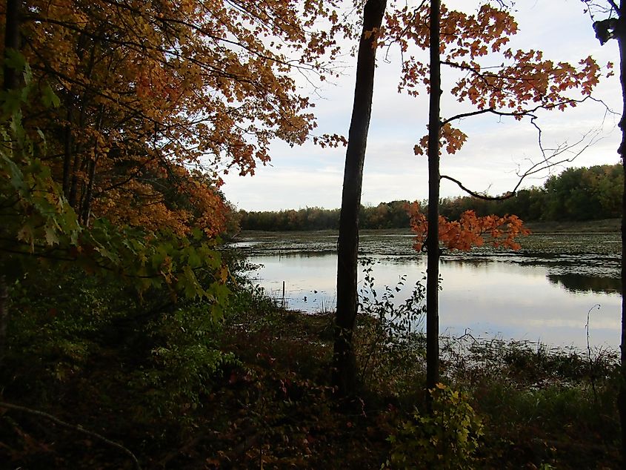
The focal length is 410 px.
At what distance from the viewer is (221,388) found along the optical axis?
6.11 m

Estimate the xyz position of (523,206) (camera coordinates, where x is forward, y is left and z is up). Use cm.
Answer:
(7869, -4005, 543)

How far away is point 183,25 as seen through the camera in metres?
4.64

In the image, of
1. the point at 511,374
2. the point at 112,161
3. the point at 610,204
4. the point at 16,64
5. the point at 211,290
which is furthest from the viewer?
the point at 610,204

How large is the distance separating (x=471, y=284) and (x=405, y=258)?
11985mm

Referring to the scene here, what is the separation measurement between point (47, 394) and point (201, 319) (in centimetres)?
198

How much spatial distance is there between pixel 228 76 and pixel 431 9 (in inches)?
98.1

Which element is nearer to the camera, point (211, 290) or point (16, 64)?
point (16, 64)

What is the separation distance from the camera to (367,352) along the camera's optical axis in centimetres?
707

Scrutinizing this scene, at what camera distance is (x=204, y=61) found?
16.2 feet

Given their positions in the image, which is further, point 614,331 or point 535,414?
point 614,331

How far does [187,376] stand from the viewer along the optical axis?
4.91 metres

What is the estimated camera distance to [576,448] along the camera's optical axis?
4648 mm

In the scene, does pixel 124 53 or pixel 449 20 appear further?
pixel 124 53

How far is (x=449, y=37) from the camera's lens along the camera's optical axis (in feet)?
17.2

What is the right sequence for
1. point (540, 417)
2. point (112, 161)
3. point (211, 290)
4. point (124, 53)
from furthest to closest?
point (112, 161) > point (124, 53) > point (540, 417) > point (211, 290)

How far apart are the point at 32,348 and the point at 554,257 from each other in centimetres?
3395

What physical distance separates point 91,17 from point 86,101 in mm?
3446

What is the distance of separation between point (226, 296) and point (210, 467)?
249 cm

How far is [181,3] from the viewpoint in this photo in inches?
198

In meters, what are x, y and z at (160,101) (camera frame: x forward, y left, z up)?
(6.89, 2.55, 2.22)

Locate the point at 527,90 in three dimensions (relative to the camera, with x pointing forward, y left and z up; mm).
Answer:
(4996, -2588, 1742)

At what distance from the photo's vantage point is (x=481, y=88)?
5.30 m
